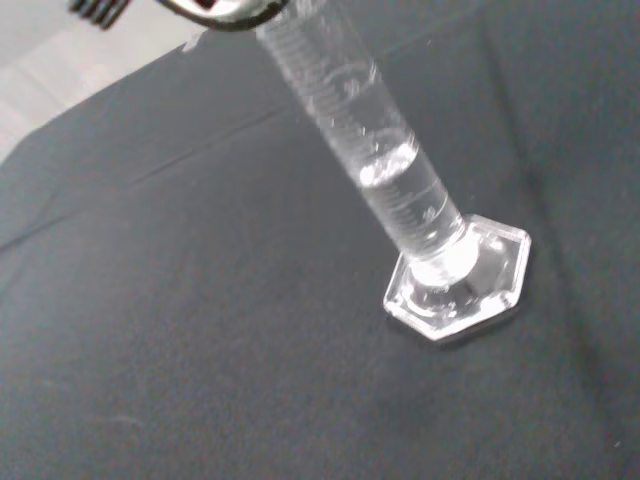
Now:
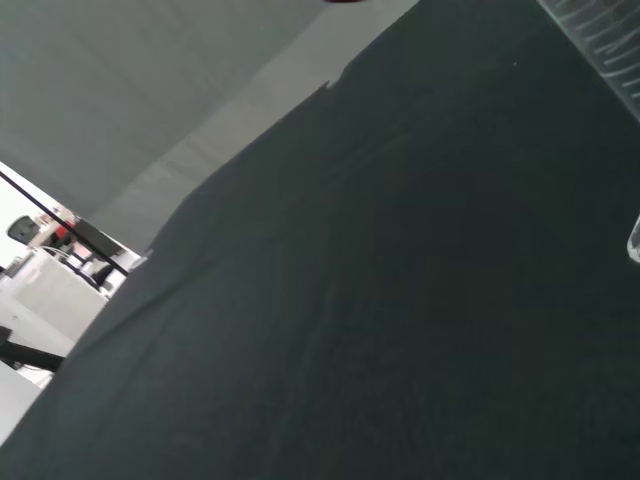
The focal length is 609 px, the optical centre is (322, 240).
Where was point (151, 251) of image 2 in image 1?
out of view
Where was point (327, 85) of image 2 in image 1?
[183, 48]
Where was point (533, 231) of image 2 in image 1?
[349, 236]
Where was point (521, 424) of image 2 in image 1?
[325, 377]
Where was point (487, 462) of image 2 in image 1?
[300, 402]
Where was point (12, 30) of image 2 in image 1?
out of view
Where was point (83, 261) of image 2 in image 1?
out of view
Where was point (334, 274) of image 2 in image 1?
[190, 248]
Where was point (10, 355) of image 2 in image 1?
out of view
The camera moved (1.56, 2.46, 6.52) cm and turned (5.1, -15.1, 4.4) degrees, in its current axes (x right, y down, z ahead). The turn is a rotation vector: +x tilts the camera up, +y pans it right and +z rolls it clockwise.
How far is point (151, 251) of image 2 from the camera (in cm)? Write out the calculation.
Match in image 1: out of view, so can't triangulate
Estimated depth ≈ 78.5 cm
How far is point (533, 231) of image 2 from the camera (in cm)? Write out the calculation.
Match in image 1: (349, 236)
Lens distortion: small
With the camera's turn undone = (349, 236) rotated by (-5.1, 15.1, -4.4) degrees = (518, 283)
Shift in y = 283 - 231 = 52 px
Pixels from centre = 283 - 240 = 43 px
Depth = (focal length × move down - pixels from centre × move ahead) / shift = (609 × 2.46 - 43 × 6.52) / 52 = (1498.14 - 280.36) / 52 = 1217.78 / 52 = 23.4 cm
